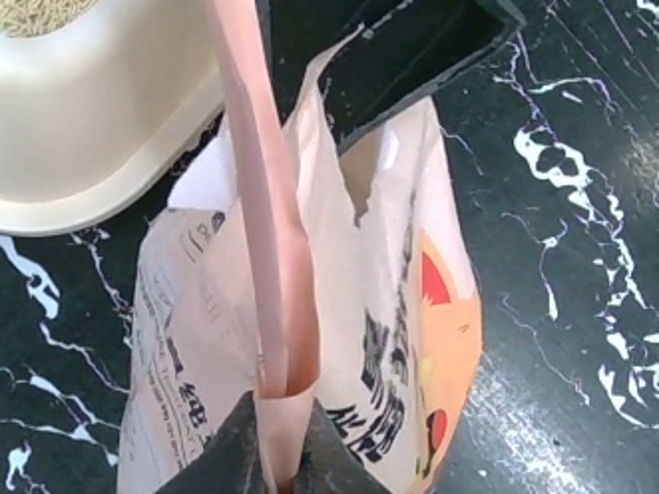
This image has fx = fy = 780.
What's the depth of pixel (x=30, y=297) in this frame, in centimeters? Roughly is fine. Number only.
39

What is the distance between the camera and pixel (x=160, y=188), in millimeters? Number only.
402

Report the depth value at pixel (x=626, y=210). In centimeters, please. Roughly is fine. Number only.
41

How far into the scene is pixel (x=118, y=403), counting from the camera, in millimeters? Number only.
380

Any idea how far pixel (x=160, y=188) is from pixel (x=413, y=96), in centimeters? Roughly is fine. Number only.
23

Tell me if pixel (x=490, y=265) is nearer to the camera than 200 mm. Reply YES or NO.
NO

